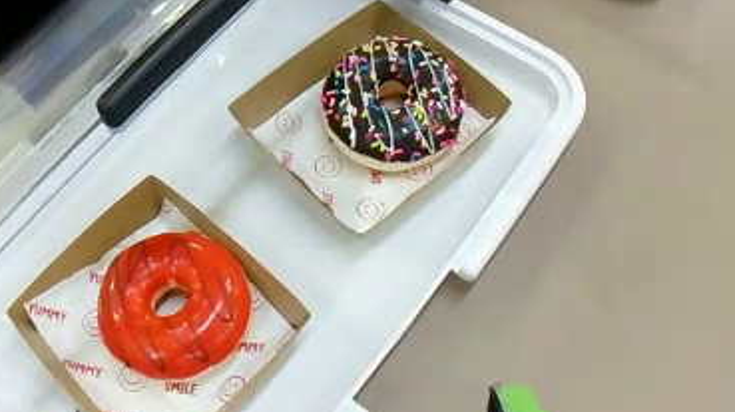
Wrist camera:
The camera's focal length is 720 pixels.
Is the red-glazed donut located at (182, 345) over 4 cm across?
A. No B. Yes
B. Yes
Centring the red-glazed donut located at (182, 345) horizontally in the frame: does it need to travel right or left?
A. right B. left
A. right
